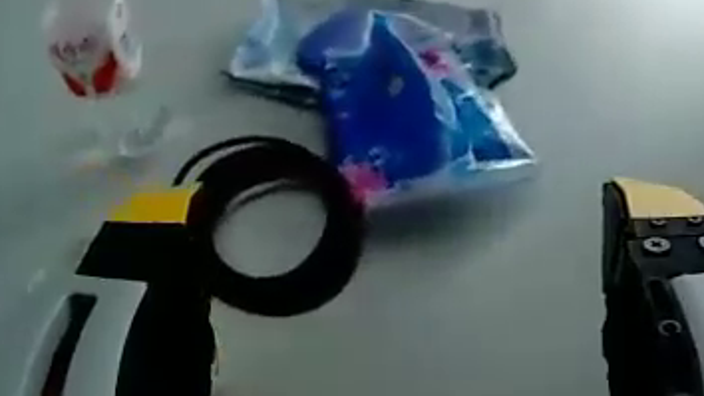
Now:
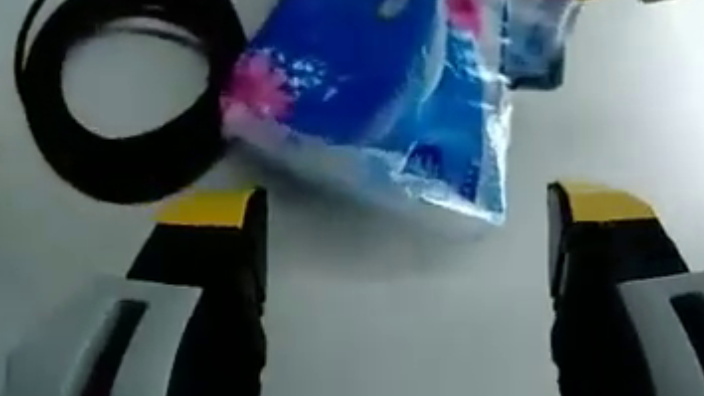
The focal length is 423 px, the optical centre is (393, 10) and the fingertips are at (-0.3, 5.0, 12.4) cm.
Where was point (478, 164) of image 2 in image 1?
[501, 141]
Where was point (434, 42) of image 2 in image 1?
[435, 90]
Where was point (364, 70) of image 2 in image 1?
[410, 130]
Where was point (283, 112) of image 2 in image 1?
[385, 181]
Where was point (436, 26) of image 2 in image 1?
[430, 81]
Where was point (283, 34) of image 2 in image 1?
[348, 143]
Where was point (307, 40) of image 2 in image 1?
[364, 138]
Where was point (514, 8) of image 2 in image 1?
[459, 42]
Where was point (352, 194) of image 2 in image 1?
[452, 193]
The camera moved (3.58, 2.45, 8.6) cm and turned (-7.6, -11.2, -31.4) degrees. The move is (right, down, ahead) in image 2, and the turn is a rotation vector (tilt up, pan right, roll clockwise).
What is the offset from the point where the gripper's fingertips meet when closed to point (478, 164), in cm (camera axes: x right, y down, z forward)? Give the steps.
Match in image 1: (501, 141)
Lens distortion: too large to triangulate
Depth by eye ≈ 15.0 cm
Right of the camera ≈ 3.2 cm
Down from the camera ≈ 5.8 cm
From the fingertips = (right, down, depth) − fingertips = (3.2, 5.8, 15.0) − (-0.3, 5.0, 12.4) = (3.5, 0.8, 2.6) cm
Would closing now pinch that exact spot? no
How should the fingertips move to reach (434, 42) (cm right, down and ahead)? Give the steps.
Match in image 1: (435, 90)
Lens distortion: small
Without the rotation = (435, 90) rotated by (7.6, 11.2, 31.4) degrees = (481, 70)
Disparity in x = 481 − 434 = 47 px
Pixels from centre = 481 − 393 = 88 px
Depth = (focal length × move right − pixels from centre × move ahead) ÷ disparity = (423 × 3.58 − 88 × 8.6) ÷ 47 = (1514.34 − 756.8) ÷ 47 = 757.54 ÷ 47 = 16.1 cm
Right of the camera = (x − centre x) × depth ÷ focal length = (434 − 393) × 16.1 ÷ 423 = 1.6 cm
Down from the camera = (y − centre y) × depth ÷ focal length = (42 − 10) × 16.1 ÷ 423 = 1.2 cm
From the fingertips = (right, down, depth) − fingertips = (1.6, 1.2, 16.1) − (-0.3, 5.0, 12.4) = (1.9, -3.8, 3.7) cm
Would closing now pinch that exact spot? no
